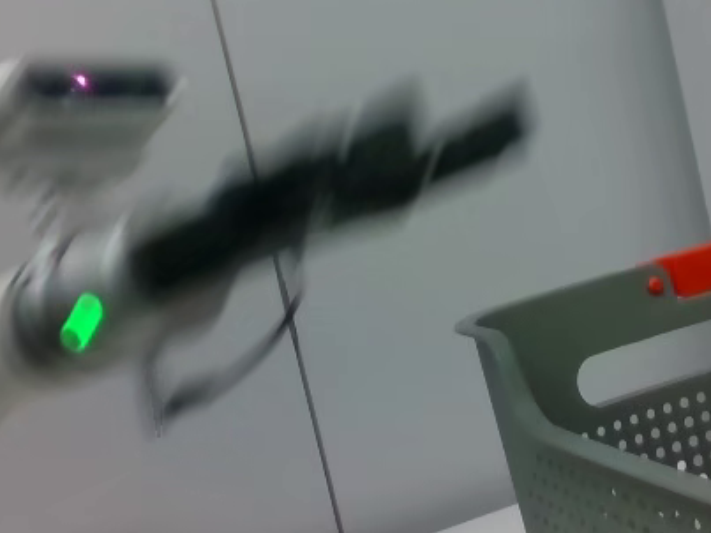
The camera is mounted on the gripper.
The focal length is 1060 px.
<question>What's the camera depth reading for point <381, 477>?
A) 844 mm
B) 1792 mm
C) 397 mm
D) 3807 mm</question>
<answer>A)</answer>
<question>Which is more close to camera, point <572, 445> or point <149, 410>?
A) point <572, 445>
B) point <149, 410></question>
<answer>A)</answer>
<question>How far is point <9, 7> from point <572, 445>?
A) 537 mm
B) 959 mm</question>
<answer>A)</answer>
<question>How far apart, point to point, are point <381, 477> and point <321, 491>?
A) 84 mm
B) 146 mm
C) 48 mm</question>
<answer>C)</answer>
